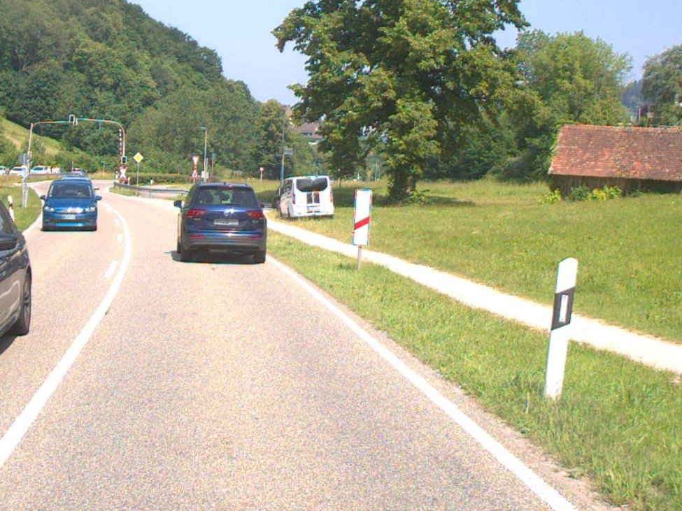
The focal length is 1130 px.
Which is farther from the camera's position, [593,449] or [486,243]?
[486,243]

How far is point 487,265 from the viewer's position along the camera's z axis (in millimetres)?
24223

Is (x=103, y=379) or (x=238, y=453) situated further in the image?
(x=103, y=379)

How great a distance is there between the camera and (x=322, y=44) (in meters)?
61.1

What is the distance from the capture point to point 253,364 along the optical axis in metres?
10.1

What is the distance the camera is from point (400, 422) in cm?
779

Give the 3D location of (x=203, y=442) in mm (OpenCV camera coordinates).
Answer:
(-840, 1090, 6933)

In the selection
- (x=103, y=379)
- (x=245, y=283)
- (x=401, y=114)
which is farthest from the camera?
(x=401, y=114)

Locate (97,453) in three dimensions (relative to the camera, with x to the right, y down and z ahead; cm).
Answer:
(-144, 112, 667)

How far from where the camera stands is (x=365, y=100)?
198 feet

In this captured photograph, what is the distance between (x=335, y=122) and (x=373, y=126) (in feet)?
14.6

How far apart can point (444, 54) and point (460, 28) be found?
2000mm

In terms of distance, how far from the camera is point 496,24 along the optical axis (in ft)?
211

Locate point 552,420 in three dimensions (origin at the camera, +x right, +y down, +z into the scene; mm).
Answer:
(1392, 1037, 7706)

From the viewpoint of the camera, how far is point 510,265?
23318mm

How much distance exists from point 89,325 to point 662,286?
36.9 feet

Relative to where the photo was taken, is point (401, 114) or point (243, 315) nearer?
point (243, 315)

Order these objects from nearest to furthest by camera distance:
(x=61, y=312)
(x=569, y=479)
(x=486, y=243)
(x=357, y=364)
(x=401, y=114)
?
(x=569, y=479), (x=357, y=364), (x=61, y=312), (x=486, y=243), (x=401, y=114)

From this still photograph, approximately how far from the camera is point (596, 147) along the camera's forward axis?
57.8 metres

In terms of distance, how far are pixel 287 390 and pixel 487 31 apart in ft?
179

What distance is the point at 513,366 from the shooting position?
9579mm

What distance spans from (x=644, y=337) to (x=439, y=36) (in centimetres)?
4530

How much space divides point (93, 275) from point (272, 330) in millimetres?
7960
